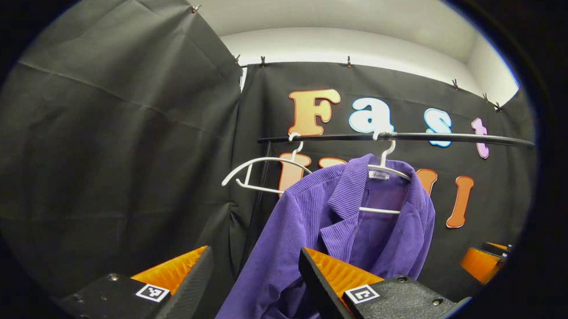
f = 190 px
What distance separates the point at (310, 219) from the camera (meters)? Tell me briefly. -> The point at (310, 219) is at a depth of 0.292 meters.
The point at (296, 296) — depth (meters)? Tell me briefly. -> The point at (296, 296) appears at a camera distance of 0.254 meters.
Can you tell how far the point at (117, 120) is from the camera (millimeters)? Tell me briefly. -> From where the picture was taken, the point at (117, 120) is about 331 millimeters away.
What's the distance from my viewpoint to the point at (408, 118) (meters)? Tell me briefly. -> Relative to the camera, the point at (408, 118) sits at a depth of 0.777 meters.
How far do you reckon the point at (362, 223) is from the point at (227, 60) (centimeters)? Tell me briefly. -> Between the point at (362, 223) and the point at (227, 60), the distance is 107.0 centimeters.
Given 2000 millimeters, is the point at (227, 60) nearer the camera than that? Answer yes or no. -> Yes.
